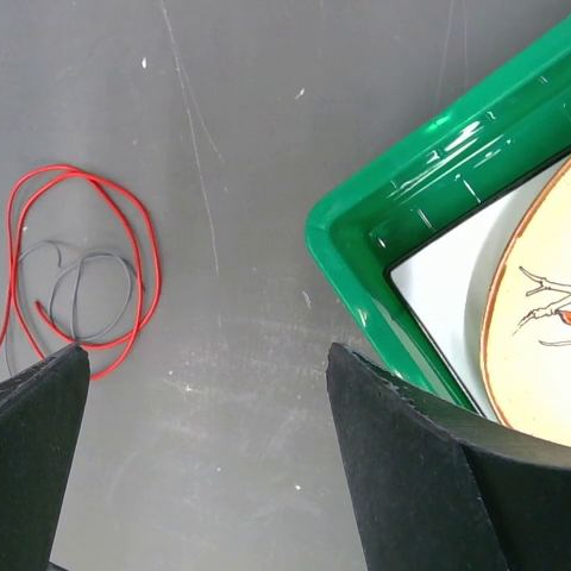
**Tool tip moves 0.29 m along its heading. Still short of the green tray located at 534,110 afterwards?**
no

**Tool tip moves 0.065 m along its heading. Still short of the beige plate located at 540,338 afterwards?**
no

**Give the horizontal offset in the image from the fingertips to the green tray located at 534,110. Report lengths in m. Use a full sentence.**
With respect to the gripper tips, the lateral displacement of the green tray located at 534,110 is 0.153 m right.

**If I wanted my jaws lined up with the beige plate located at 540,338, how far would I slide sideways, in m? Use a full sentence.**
Measured sideways from the fingers, the position of the beige plate located at 540,338 is 0.148 m right.

